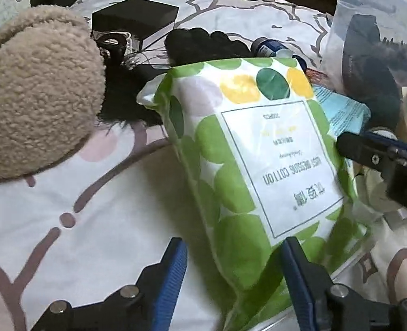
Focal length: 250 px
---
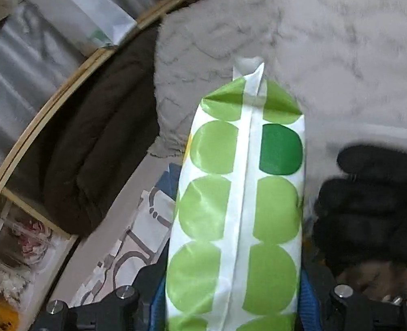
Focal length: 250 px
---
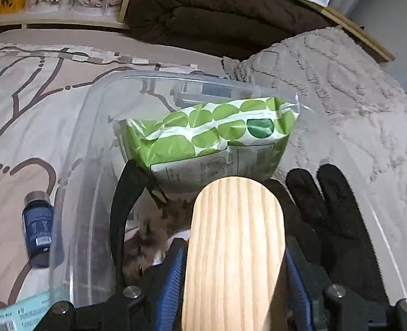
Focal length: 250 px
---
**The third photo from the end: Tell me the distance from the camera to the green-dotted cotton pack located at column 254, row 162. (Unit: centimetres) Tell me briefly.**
Maybe 12.6 cm.

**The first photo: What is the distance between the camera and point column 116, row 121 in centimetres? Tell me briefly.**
22.7 cm from the camera.

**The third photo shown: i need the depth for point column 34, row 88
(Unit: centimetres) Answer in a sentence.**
Point column 34, row 88 sits about 39.9 cm away.

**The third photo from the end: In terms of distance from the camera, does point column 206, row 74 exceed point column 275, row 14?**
no

